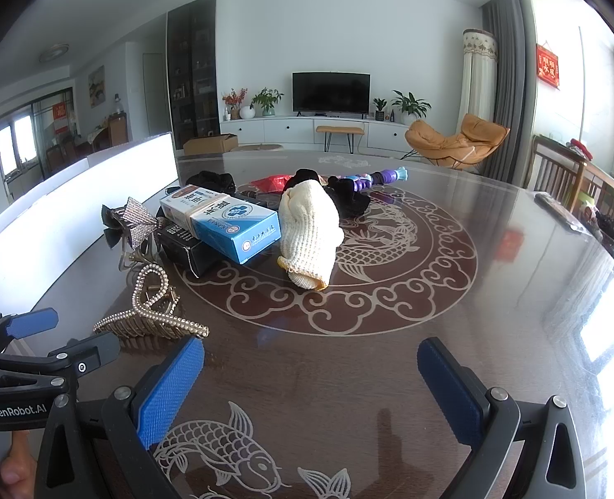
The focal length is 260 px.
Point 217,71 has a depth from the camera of 2.5 m.
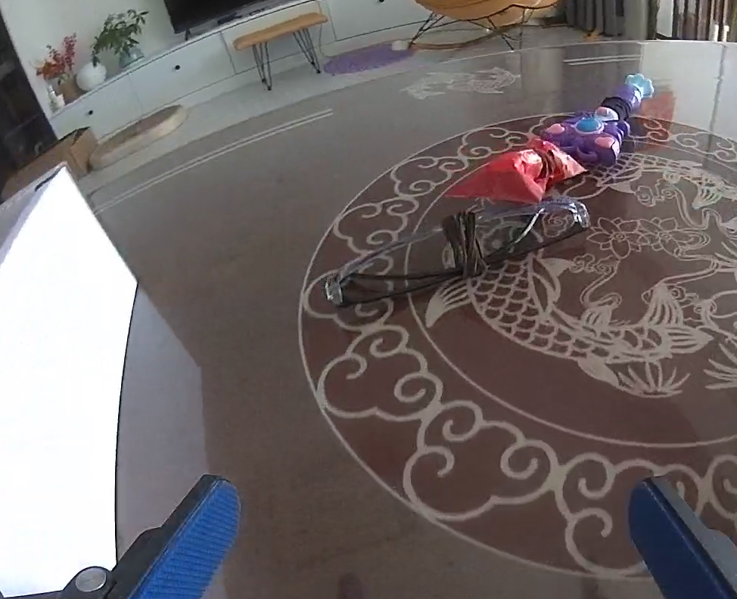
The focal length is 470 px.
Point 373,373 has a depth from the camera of 0.2 m.
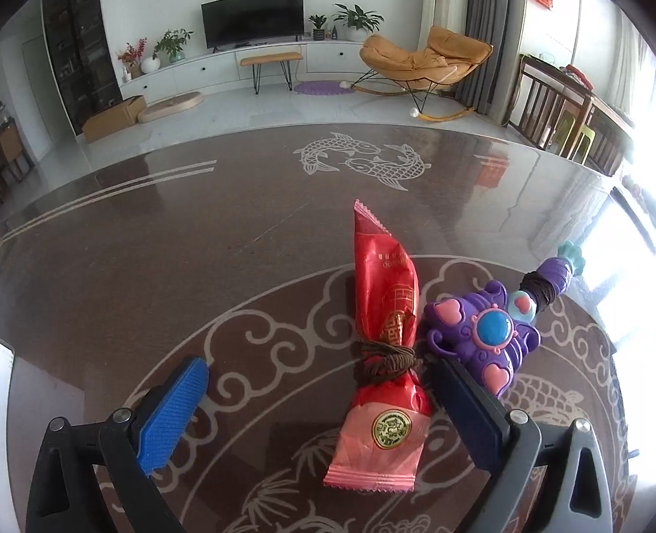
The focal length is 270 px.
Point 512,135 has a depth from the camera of 1.6 m.
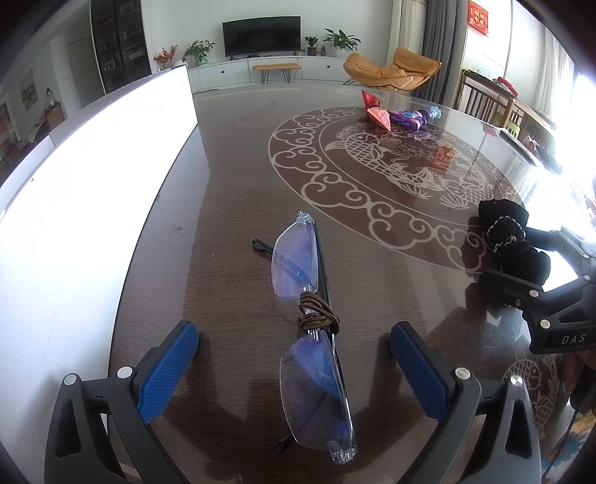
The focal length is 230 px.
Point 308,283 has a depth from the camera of 0.1 m.
